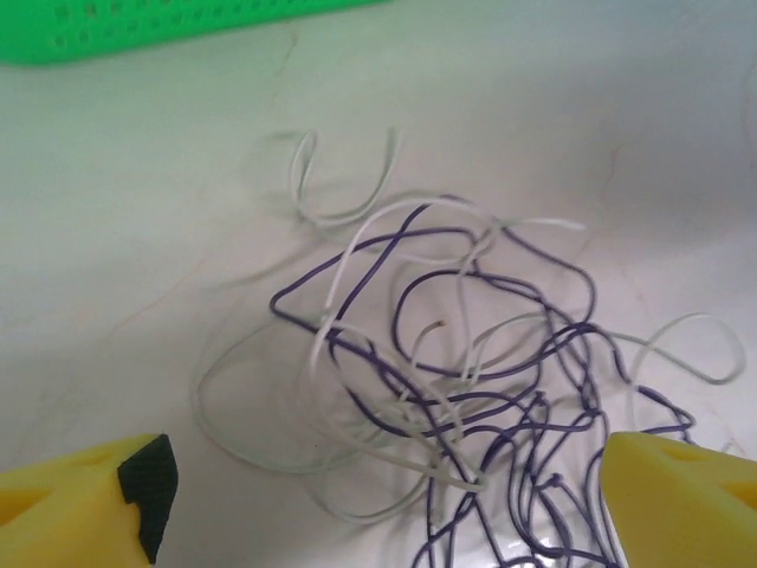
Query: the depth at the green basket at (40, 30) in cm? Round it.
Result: 13
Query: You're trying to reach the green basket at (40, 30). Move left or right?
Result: left
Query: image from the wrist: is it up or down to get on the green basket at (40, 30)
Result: up
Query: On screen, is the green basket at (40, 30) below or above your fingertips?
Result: above
